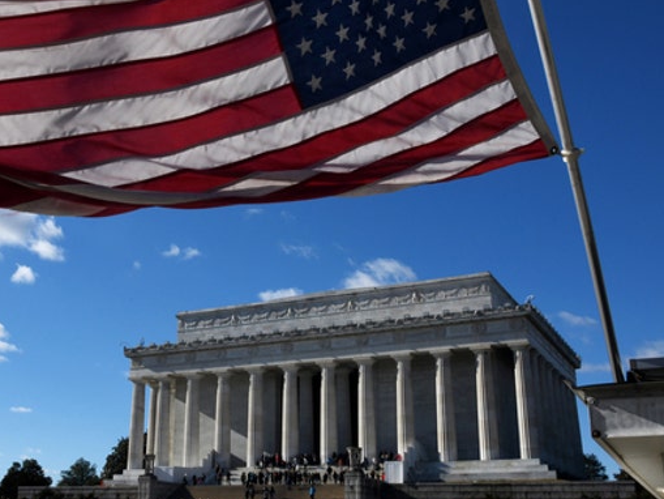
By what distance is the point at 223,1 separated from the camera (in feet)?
33.4

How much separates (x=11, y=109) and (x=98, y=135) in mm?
1147

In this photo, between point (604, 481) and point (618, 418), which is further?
point (604, 481)

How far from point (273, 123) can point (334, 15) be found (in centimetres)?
158

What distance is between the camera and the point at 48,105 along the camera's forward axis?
10545 mm

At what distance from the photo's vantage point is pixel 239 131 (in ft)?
35.3

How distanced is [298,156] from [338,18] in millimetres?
1845

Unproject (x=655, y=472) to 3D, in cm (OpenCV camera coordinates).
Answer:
(366, 253, 977)

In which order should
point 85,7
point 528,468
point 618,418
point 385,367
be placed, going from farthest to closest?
point 385,367, point 528,468, point 85,7, point 618,418

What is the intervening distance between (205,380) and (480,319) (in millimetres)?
26690

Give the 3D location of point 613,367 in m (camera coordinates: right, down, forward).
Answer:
(3.05, 1.28, 9.30)

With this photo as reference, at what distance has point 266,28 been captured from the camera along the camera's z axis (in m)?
10.2

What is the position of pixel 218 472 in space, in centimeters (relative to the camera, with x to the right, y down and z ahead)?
(-893, 1753, 6506)

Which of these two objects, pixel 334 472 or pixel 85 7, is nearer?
pixel 85 7

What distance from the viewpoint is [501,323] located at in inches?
2444

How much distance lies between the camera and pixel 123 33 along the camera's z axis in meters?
10.4

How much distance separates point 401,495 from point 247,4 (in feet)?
148

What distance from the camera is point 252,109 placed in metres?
10.6

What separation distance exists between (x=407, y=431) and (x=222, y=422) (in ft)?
56.0

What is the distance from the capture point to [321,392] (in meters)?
68.2

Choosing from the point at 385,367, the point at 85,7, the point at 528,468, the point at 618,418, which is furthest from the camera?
the point at 385,367

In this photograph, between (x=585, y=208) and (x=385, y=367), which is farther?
(x=385, y=367)

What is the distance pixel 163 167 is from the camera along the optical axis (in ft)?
36.3
